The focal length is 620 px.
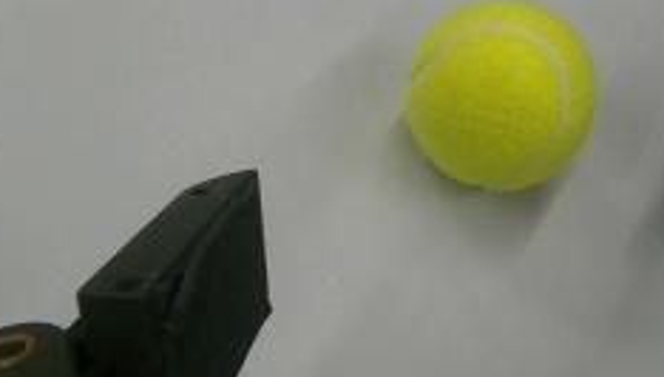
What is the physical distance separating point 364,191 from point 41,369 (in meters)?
0.166

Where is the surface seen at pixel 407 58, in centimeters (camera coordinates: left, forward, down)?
(-3.2, 25.8, -5.5)

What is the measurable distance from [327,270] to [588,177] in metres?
0.119

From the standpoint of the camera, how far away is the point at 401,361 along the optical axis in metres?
0.202

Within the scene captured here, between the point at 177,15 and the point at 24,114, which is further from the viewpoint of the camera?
the point at 177,15

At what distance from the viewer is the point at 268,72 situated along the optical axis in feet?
0.797

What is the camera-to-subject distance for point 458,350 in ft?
0.677

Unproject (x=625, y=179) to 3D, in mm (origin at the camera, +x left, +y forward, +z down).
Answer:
(-126, 250, -4)

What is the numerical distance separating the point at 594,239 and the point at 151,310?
0.677 feet

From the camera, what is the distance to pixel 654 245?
0.781 ft

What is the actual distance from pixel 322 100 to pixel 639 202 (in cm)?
14.0

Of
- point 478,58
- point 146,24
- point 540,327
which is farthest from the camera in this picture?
point 146,24

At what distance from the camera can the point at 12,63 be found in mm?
226

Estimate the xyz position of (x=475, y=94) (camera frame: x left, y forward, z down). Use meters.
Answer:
(-0.045, 0.190, -0.029)

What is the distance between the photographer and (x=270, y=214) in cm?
21.7

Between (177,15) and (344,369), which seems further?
(177,15)

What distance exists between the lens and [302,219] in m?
0.218

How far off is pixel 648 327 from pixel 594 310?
0.077ft

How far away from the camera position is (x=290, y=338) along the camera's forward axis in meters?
0.199

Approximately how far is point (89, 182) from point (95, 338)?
0.494 feet

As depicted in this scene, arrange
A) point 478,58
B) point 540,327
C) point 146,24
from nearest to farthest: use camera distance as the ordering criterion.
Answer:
point 478,58 < point 540,327 < point 146,24

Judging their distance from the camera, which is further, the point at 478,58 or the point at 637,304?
the point at 637,304

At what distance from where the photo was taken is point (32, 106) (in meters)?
0.221
